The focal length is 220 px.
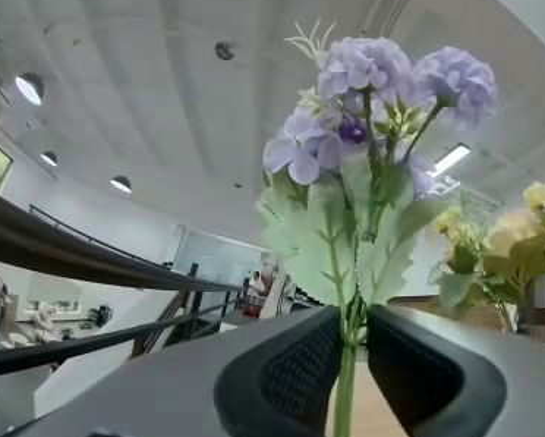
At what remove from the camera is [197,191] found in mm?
6442

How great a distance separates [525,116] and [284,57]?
3.18 m

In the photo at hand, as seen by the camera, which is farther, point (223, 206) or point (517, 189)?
point (223, 206)

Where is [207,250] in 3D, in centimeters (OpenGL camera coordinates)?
(-187.0, -89.5, -655.7)

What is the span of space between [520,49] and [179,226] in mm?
7369

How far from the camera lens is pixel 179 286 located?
1.07 meters

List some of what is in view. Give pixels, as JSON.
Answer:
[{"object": "green stem", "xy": [347, 377]}]

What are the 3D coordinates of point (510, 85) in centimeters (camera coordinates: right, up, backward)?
(243.6, 145.7, -120.3)

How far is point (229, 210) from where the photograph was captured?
6390 millimetres

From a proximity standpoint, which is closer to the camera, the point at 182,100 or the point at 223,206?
the point at 182,100

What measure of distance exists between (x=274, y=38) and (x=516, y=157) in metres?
3.78

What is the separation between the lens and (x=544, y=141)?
138.2 cm

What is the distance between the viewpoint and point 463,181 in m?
2.76

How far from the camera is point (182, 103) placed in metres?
3.83

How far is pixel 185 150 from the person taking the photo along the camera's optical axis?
534.3 cm

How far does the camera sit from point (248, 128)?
3.94 metres

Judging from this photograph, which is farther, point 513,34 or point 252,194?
point 252,194

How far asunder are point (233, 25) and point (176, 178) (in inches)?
195.13
